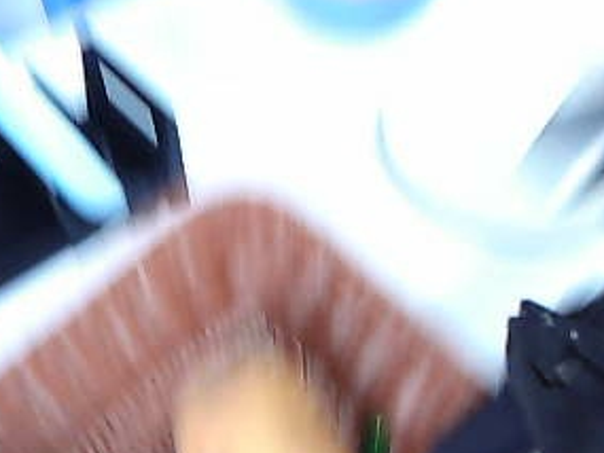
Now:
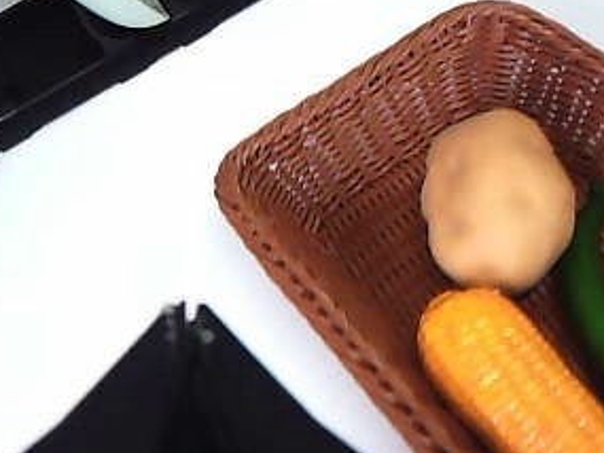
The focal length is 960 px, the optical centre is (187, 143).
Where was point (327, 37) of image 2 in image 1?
hidden
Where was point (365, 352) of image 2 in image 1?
out of view
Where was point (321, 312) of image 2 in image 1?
out of view
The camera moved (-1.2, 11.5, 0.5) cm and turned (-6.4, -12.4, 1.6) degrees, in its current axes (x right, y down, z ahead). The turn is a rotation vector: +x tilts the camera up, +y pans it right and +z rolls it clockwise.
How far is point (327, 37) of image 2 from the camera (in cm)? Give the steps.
Match in image 1: hidden, so can't triangulate
Estimated depth ≈ 63.3 cm
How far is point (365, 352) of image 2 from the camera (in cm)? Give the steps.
Match in image 1: out of view, so can't triangulate
Estimated depth ≈ 40.9 cm
